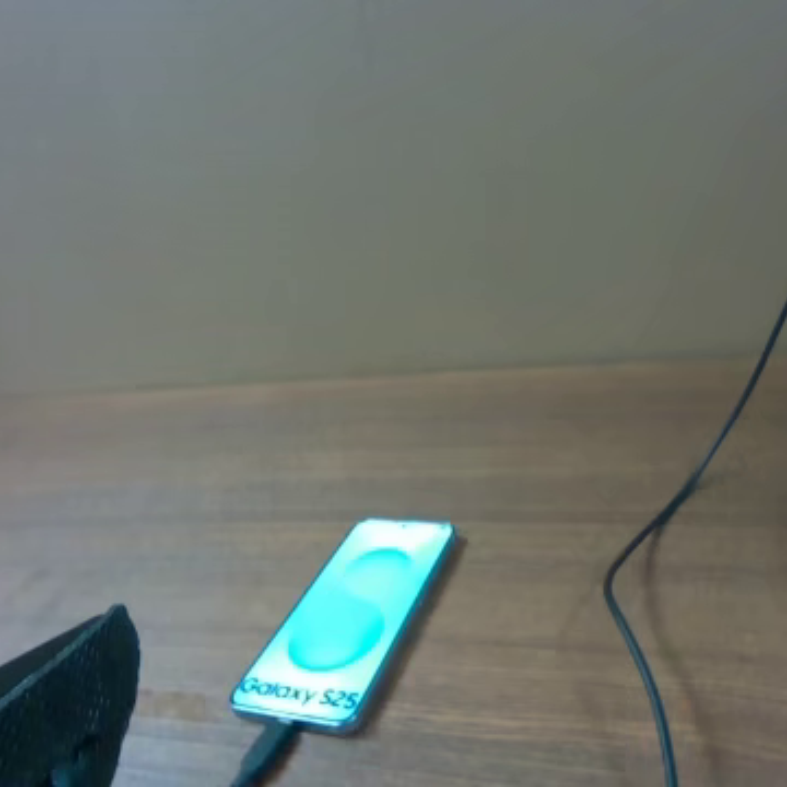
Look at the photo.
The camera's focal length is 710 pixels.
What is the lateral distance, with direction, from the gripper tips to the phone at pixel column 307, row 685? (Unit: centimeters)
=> 8.1 left
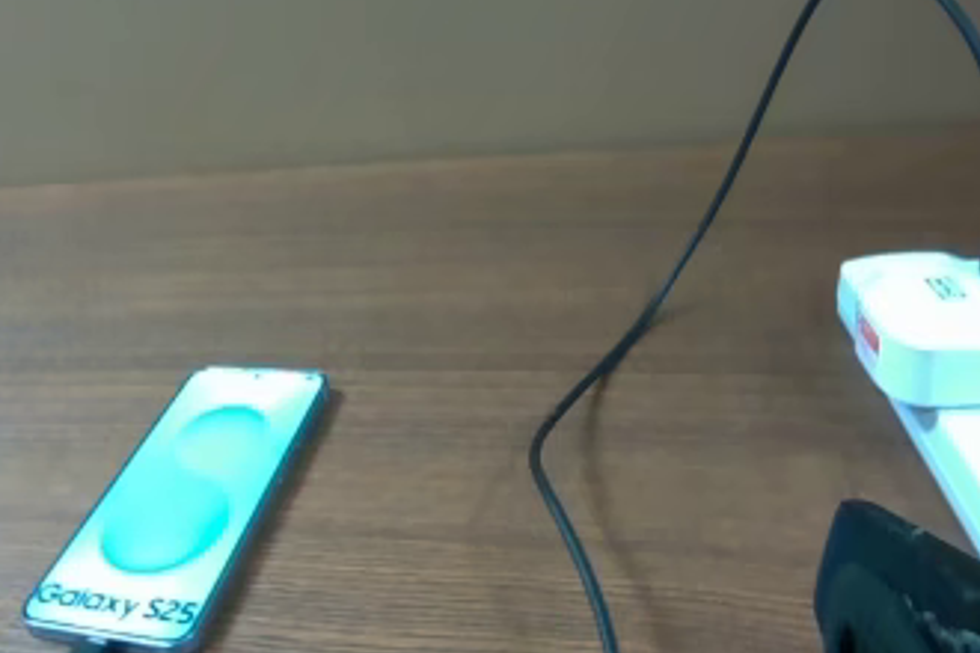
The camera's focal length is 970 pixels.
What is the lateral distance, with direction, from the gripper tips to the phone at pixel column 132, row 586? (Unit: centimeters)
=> 7.9 left
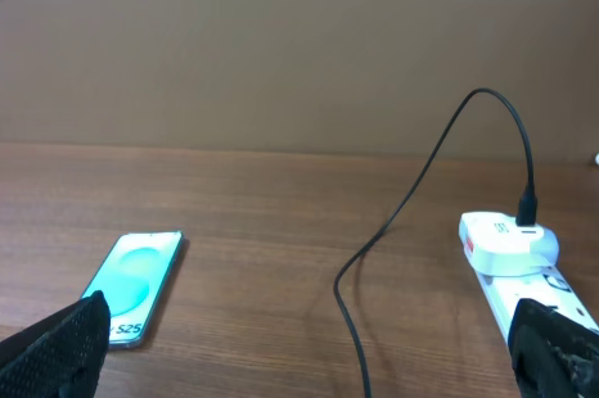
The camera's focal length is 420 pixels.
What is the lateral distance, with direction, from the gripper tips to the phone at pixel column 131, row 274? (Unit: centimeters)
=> 16.5 left
